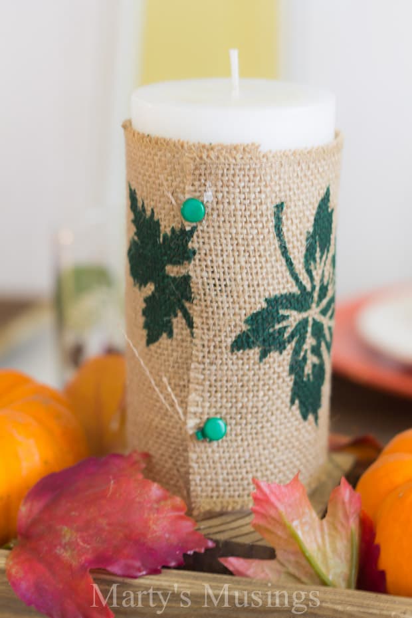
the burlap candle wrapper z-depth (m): 0.43
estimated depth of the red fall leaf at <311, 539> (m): 0.40
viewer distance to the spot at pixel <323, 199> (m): 0.43
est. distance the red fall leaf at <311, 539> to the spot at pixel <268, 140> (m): 0.14
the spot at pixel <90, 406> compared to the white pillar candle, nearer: white pillar candle
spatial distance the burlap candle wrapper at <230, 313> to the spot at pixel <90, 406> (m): 0.12
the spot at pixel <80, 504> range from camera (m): 0.42
